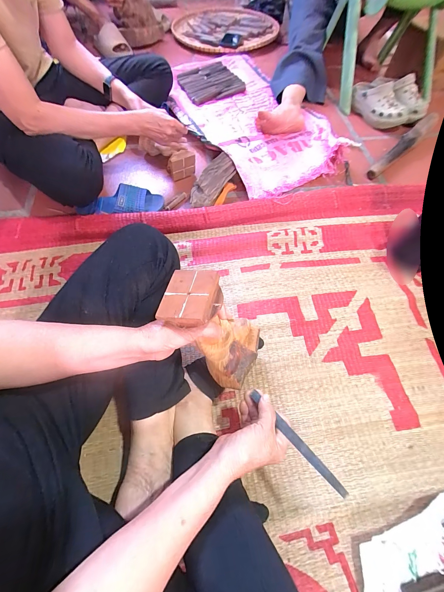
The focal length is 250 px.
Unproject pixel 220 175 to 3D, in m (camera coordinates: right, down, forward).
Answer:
(-0.004, -0.326, 0.684)

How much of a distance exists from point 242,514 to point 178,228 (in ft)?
1.848

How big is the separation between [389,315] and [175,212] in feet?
1.788

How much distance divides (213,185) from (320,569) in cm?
77.1

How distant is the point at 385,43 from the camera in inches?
39.81

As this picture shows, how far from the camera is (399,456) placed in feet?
1.429

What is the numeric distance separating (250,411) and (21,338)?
32.1cm

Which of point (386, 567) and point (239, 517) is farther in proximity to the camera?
point (386, 567)

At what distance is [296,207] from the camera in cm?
66.2

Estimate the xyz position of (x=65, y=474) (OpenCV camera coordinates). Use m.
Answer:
(-0.193, 0.220, 0.312)

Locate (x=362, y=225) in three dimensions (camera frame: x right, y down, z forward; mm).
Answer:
(360, -181, 648)

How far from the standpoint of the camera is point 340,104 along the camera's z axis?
0.917 m

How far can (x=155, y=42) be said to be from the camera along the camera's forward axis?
43.05 inches

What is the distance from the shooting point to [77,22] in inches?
42.74

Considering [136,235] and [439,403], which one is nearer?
[136,235]

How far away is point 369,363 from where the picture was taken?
0.507 metres

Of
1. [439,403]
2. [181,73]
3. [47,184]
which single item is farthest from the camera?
[181,73]

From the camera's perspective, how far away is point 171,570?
25.5 centimetres

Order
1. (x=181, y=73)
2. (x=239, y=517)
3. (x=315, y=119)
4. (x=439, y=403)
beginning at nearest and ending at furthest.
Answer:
(x=239, y=517) < (x=439, y=403) < (x=315, y=119) < (x=181, y=73)

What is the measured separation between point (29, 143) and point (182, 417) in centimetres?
69.2

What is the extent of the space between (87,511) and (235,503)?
0.186 metres

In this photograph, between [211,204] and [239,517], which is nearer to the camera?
[239,517]

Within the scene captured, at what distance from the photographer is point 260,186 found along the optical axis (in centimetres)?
70.4
